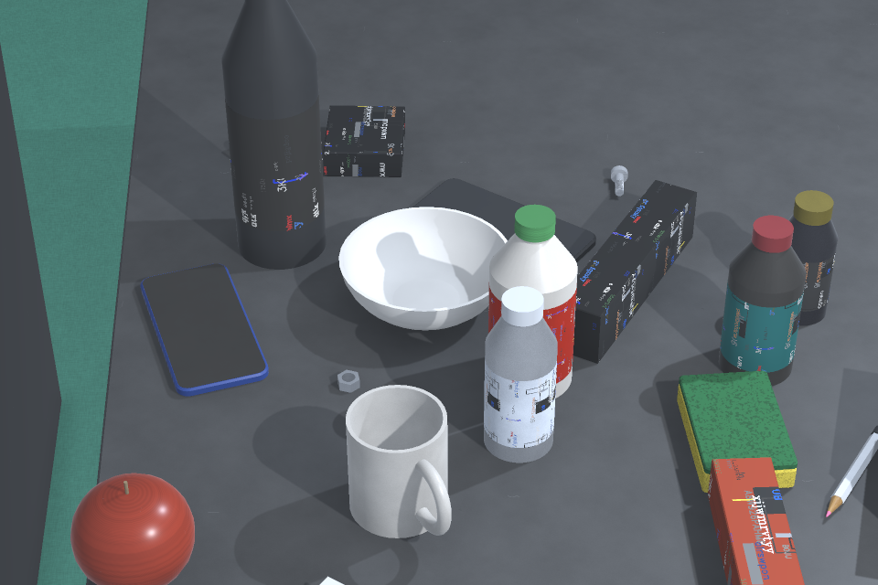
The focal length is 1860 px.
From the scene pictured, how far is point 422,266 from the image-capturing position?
1561mm

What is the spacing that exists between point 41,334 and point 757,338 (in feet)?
4.496

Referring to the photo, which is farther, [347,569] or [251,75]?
[251,75]

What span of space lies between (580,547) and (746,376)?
0.208m

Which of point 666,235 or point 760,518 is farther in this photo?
point 666,235

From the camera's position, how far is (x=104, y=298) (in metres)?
2.881

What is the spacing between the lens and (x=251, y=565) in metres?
1.300

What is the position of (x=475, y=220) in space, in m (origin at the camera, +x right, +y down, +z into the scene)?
(0.030, -0.060, 1.547)

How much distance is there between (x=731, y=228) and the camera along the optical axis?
161.3cm

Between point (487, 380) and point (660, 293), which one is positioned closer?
point (487, 380)

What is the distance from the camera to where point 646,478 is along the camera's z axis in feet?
4.487

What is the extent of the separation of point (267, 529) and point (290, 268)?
12.13 inches

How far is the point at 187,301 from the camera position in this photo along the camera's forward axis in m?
1.522

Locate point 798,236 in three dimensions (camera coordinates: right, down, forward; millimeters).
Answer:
(284, -44, 1462)

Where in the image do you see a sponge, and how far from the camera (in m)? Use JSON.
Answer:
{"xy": [734, 422], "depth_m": 1.377}

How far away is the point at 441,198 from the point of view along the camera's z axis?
5.367 feet

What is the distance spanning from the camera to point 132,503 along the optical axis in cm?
124.0

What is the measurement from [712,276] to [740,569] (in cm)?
37.3
